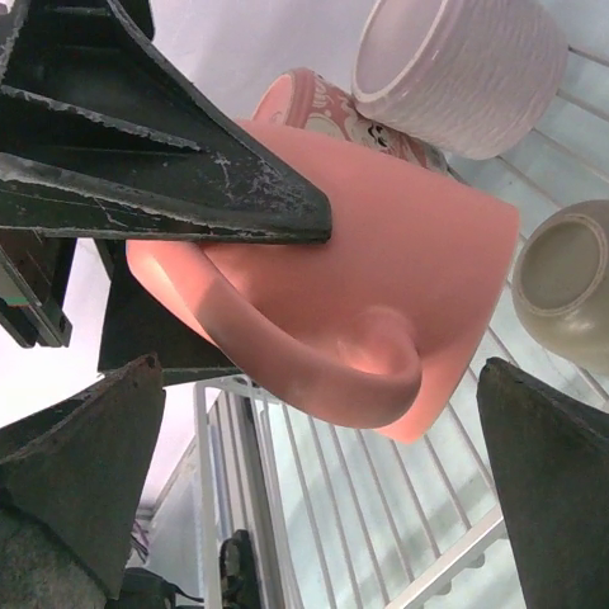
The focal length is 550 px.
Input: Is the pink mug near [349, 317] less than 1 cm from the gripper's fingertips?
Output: Nope.
